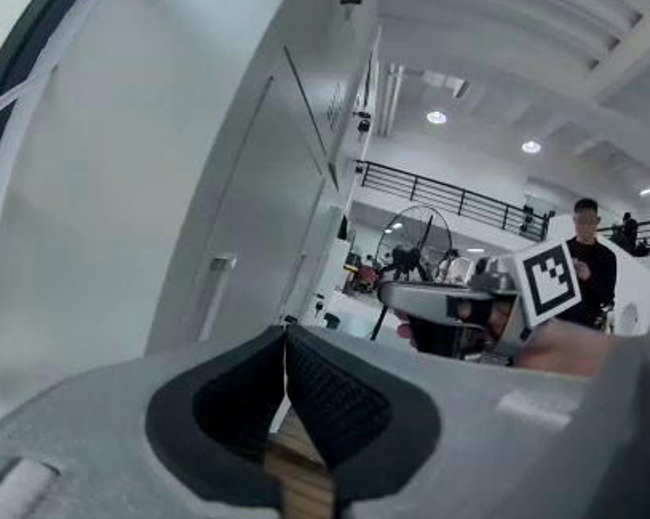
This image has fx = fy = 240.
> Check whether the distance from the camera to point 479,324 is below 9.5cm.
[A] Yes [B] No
B
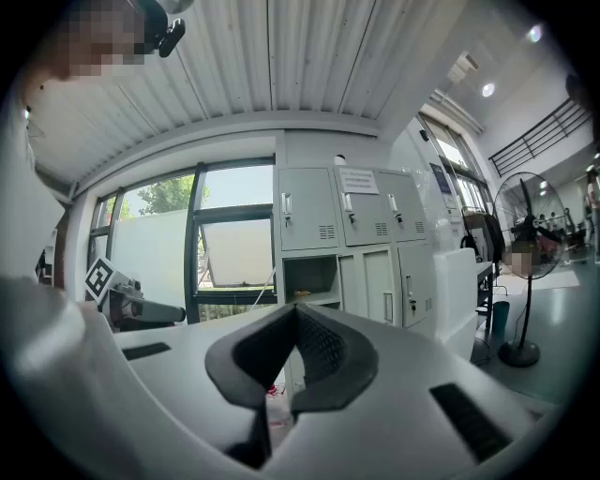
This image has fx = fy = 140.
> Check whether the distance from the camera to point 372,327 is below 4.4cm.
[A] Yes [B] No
B
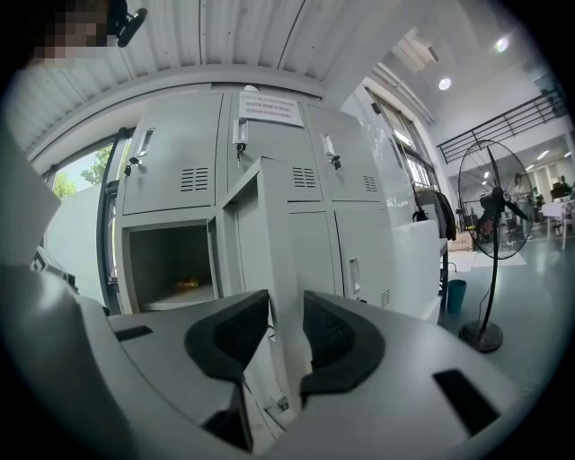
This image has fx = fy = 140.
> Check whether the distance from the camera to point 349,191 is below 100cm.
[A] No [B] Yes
B
